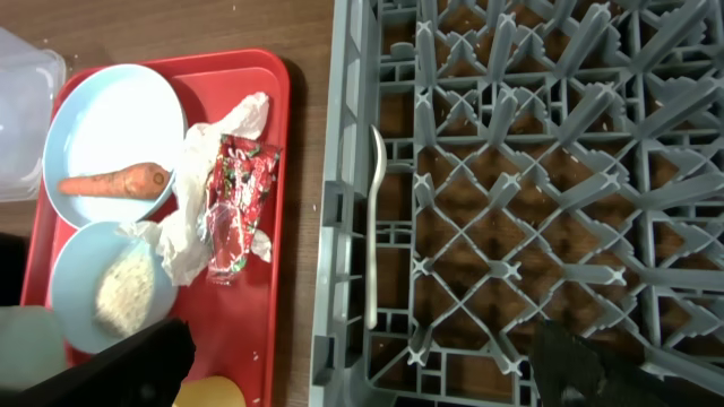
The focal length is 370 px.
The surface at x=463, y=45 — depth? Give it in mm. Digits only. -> 299
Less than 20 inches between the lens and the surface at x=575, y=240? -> Yes.
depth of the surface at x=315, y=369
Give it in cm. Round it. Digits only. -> 22
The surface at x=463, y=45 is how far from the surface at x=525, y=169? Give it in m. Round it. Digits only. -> 0.11
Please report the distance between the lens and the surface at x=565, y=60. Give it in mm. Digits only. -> 269
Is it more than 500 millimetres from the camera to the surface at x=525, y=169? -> No.
